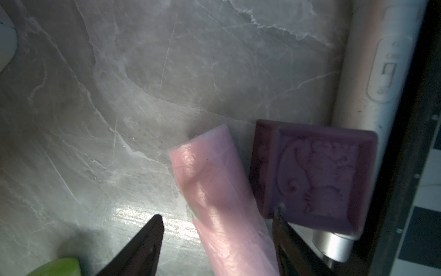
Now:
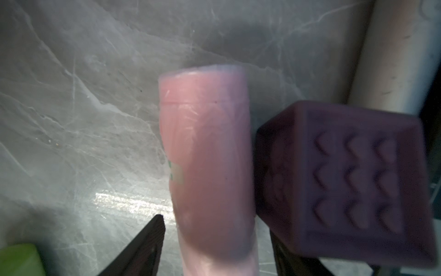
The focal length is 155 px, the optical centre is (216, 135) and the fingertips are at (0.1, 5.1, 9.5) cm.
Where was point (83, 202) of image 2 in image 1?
[115, 226]
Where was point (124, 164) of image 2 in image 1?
[147, 197]
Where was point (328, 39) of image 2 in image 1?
[307, 101]
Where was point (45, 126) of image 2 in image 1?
[93, 167]
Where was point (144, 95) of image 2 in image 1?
[163, 145]
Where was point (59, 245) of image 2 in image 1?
[95, 260]
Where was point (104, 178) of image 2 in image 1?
[131, 208]
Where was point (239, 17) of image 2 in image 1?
[235, 87]
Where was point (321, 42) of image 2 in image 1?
[302, 103]
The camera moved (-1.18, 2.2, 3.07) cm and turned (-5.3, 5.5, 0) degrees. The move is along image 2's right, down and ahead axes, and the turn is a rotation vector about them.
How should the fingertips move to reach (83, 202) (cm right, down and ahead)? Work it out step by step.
Same point in image 1: (115, 226)
Lens distortion: small
With the camera's turn undone = (115, 226) rotated by (5.3, -5.5, 0) degrees = (98, 213)
Shift in x = 98 − 83 = 15 px
Pixels from centre = 98 − 216 = -118 px
Depth = (focal length × move right − pixels from centre × move ahead) / shift = (155 × (-1.18) − (-118) × 3.07) / 15 = (-182.9 − (-362.26)) / 15 = 179.36 / 15 = 12.0 cm
Right of the camera ≈ -10.3 cm
Down from the camera ≈ 4.8 cm
From the fingertips = (right, down, depth) − fingertips = (-10.3, 4.8, 12.0) − (0.1, 5.1, 9.5) = (-10.4, -0.3, 2.5) cm
Between the fingers? no
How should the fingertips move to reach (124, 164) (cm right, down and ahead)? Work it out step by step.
Same point in image 1: (147, 197)
Lens distortion: small, but non-square pixels can throw off triangulation
Depth ≈ 11.8 cm
Right of the camera ≈ -7.0 cm
Down from the camera ≈ 2.0 cm
From the fingertips = (right, down, depth) − fingertips = (-7.0, 2.0, 11.8) − (0.1, 5.1, 9.5) = (-7.1, -3.1, 2.3) cm
Between the fingers? no
